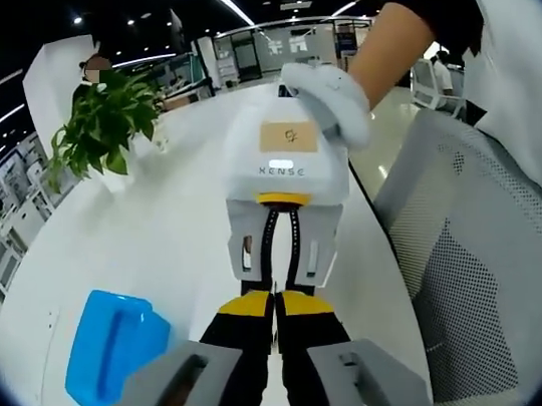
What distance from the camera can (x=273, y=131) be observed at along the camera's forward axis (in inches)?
3.53

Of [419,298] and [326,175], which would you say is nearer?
[326,175]

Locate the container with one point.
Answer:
(113, 350)

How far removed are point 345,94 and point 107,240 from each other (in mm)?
484

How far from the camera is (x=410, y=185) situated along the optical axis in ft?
0.787

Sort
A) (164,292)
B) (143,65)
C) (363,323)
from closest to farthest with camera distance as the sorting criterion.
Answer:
(363,323)
(164,292)
(143,65)

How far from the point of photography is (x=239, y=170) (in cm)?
9.1

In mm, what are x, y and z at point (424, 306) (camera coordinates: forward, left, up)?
(174, -174, -120)

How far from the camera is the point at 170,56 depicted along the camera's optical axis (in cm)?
394.4

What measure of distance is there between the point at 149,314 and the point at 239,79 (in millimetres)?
5945

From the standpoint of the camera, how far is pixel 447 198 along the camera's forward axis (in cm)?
18.3

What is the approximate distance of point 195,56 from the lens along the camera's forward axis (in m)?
1.395

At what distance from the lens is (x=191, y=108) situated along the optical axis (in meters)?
1.288

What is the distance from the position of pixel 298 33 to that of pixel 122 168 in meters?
5.903

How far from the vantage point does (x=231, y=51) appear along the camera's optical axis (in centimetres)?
444.7

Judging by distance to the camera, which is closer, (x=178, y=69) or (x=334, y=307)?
(x=334, y=307)

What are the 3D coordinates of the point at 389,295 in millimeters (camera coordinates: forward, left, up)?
(185, -126, -100)

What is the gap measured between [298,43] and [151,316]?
613.1cm
